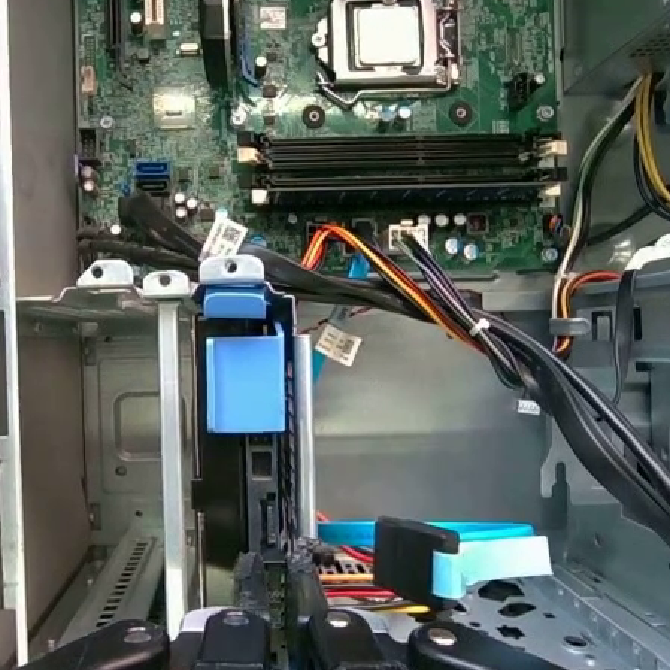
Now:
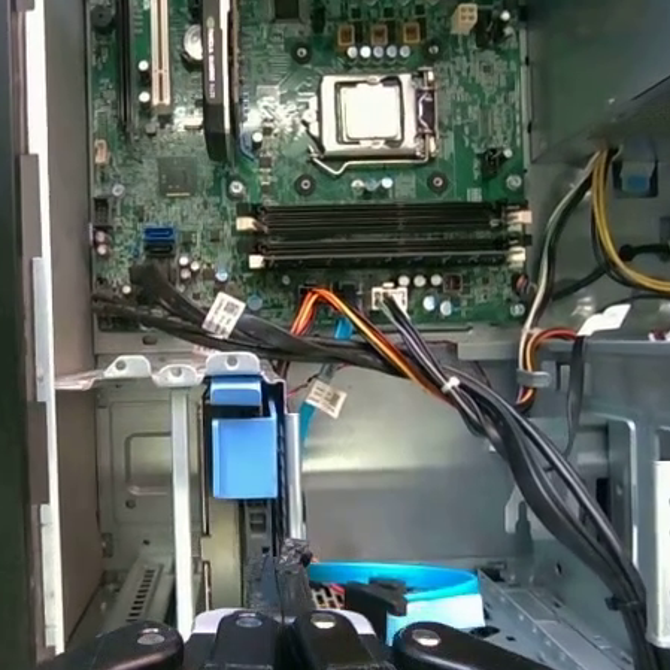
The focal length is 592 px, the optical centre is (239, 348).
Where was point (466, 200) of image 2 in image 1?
[492, 133]
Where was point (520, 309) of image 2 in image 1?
[552, 254]
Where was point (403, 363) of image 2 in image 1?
[426, 303]
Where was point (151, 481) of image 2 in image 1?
[143, 445]
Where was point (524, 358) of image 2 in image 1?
[558, 305]
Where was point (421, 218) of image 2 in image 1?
[442, 152]
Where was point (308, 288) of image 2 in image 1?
[317, 226]
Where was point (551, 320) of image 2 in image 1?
[586, 266]
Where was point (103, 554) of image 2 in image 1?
[91, 526]
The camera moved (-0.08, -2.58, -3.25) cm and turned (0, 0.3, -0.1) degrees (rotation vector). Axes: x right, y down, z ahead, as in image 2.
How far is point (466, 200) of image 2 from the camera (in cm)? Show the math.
Match in image 1: (492, 133)
Lens distortion: small
With the camera's turn undone = (492, 133) rotated by (0, -0.3, 0.1) degrees = (489, 134)
Parallax in y = 134 - 200 = -66 px
Pixels from centre = 134 - 348 = -214 px
Depth = (focal length × move down - pixels from centre × move ahead) / parallax = (592 × (-2.58) - (-214) × (-3.25)) / (-66) = (-1527.36 - 695.5) / (-66) = -2222.86 / (-66) = 33.7 cm
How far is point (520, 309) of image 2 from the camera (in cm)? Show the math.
Match in image 1: (552, 254)
Lens distortion: small
With the camera's turn undone = (552, 254) rotated by (0, -0.3, 0.1) degrees = (548, 255)
Parallax in y = 255 - 309 = -54 px
Pixels from centre = 255 - 348 = -93 px
Depth = (focal length × move down - pixels from centre × move ahead) / parallax = (592 × (-2.58) - (-93) × (-3.25)) / (-54) = (-1527.36 - 302.25) / (-54) = -1829.61 / (-54) = 33.9 cm
